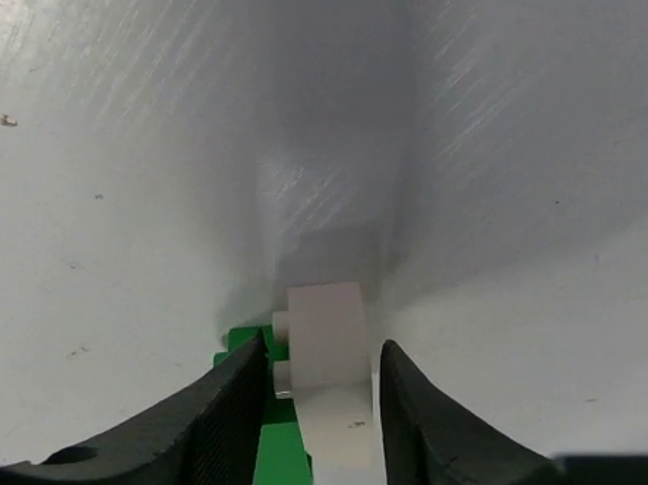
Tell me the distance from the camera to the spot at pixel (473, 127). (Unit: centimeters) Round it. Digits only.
12
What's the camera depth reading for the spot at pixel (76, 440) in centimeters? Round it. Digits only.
21
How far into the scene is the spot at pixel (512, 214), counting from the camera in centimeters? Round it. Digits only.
14
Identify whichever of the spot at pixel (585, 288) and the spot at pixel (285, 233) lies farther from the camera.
spot at pixel (585, 288)
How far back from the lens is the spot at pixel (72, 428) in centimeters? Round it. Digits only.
20
